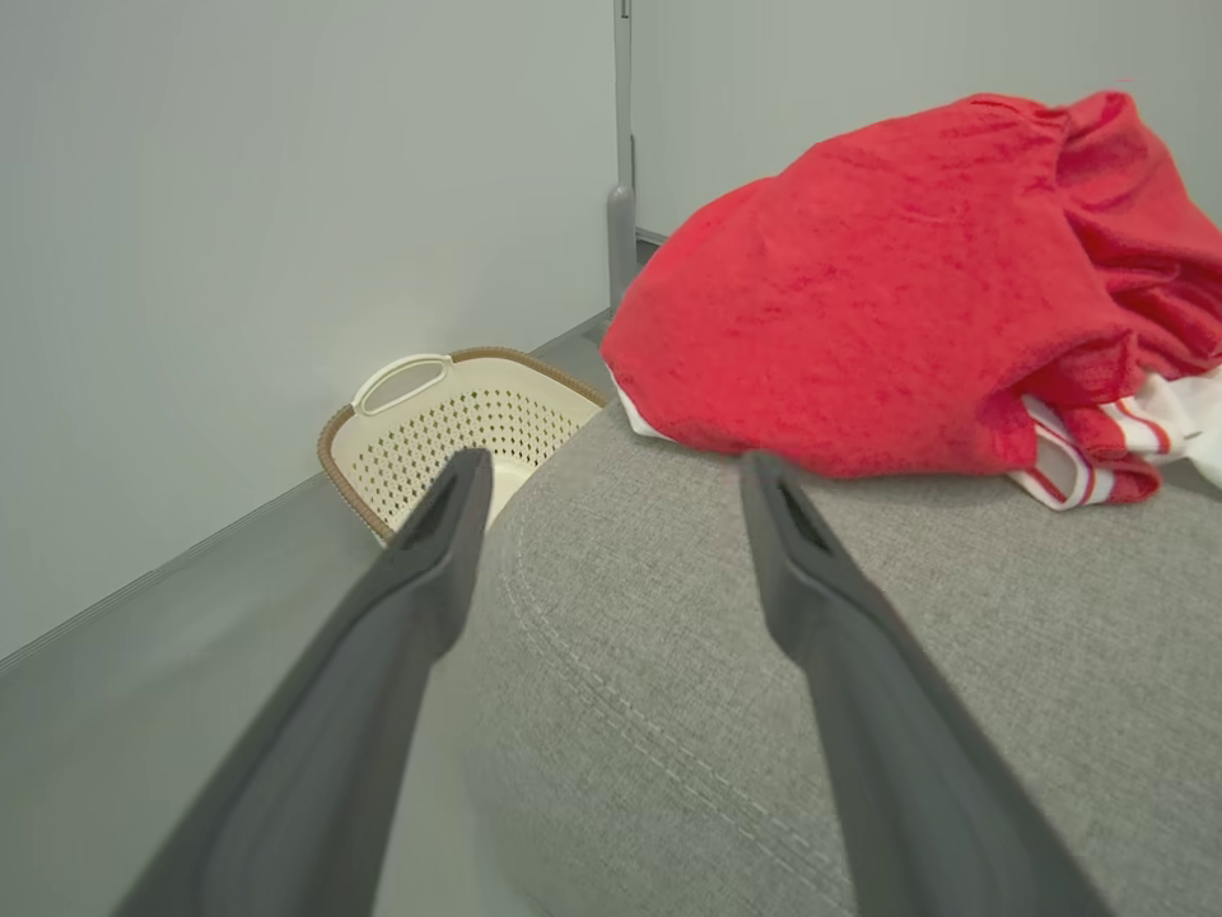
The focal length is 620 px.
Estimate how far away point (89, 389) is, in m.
0.451
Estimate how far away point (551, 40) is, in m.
0.619
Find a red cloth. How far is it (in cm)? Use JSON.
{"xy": [979, 259], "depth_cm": 20.7}
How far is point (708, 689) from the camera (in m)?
0.192
